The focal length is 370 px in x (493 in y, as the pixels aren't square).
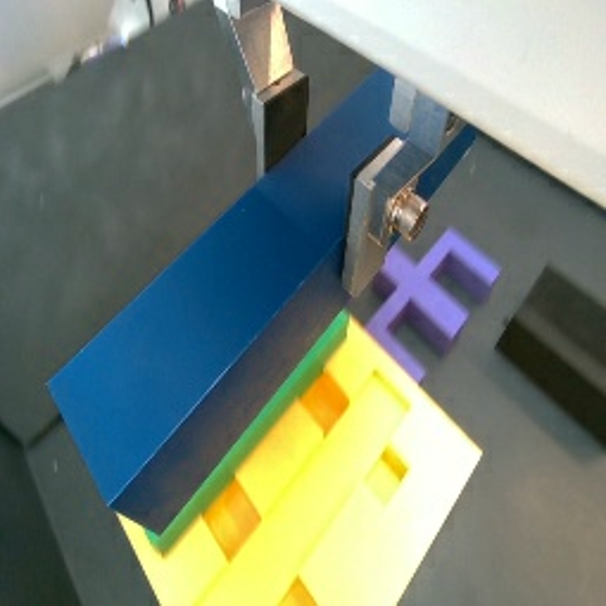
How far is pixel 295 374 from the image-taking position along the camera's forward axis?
301 millimetres

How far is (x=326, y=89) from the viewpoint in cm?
51.2

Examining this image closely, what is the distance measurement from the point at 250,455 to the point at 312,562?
7.6 cm

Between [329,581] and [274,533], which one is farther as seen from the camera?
[274,533]

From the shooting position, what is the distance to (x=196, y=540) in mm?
274

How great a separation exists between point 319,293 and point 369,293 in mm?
291

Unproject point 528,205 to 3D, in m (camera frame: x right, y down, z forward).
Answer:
(0.297, -0.096, 0.493)

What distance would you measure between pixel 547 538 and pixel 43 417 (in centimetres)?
47.5

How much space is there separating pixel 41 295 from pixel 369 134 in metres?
0.344

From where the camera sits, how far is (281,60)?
0.149 metres

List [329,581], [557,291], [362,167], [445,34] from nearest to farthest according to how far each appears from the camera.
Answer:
1. [445,34]
2. [362,167]
3. [329,581]
4. [557,291]

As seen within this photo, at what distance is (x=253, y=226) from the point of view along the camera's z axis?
0.148 m

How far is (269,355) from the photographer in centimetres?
14.2

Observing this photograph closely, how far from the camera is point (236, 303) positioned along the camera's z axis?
13.3 cm

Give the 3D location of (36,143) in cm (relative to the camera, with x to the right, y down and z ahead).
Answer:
(-25.5, -11.4, 34.7)

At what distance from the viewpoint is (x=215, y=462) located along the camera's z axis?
15.0 cm

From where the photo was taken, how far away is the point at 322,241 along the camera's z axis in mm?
144

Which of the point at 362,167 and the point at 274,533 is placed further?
the point at 274,533

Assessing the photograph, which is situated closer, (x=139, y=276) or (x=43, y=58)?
(x=139, y=276)

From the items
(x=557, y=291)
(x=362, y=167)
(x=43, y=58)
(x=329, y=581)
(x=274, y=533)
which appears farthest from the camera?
(x=43, y=58)

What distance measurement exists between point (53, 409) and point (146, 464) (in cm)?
33.2

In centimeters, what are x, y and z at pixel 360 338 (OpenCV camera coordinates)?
(5.3, 2.5, 34.7)

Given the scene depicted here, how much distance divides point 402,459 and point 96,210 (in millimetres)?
345
